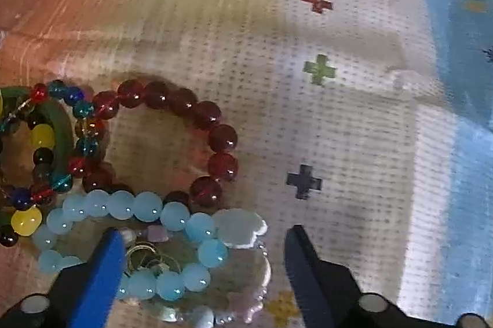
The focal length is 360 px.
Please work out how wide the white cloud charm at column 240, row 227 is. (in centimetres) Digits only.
2.2
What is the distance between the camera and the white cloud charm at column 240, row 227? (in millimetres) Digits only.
145
